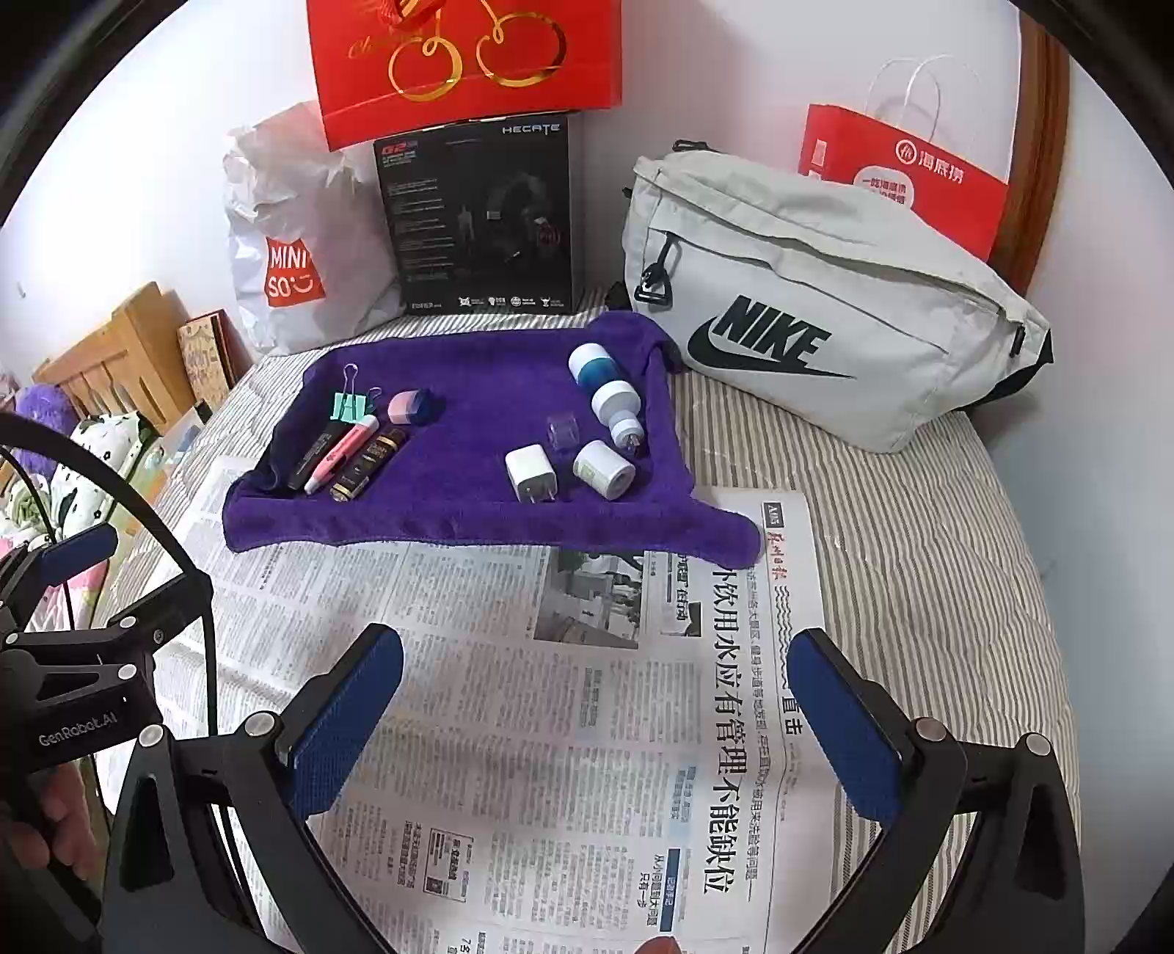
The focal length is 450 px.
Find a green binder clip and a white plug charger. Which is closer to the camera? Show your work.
Green binder clip: at (344, 406), depth: about 36.2 cm
White plug charger: at (527, 472), depth: about 29.3 cm
Comparison: 29.3 < 36.2
Closer: white plug charger
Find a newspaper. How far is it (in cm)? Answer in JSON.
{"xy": [587, 734], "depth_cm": 21.1}
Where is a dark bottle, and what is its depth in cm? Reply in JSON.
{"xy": [368, 461], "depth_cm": 32.2}
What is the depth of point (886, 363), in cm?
28.3
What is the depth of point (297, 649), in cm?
23.4
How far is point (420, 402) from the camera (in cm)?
35.1
